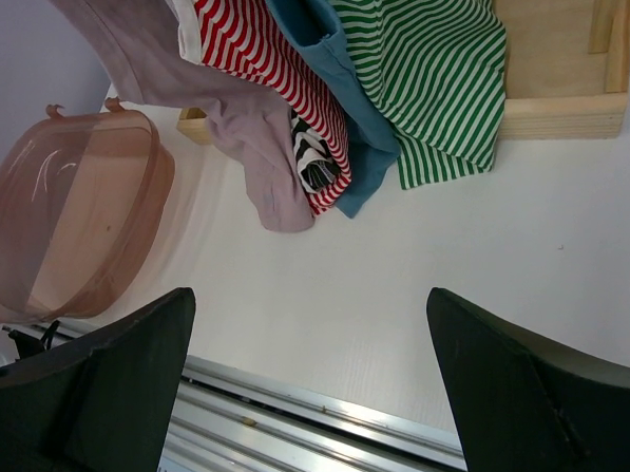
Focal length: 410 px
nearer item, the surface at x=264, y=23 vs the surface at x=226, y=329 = the surface at x=264, y=23
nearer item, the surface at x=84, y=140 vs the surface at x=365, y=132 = the surface at x=365, y=132
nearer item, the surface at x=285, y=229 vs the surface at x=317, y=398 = the surface at x=317, y=398
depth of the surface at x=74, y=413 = 2.9 in
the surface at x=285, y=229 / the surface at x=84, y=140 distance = 18.1 in
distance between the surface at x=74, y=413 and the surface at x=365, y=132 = 15.8 in
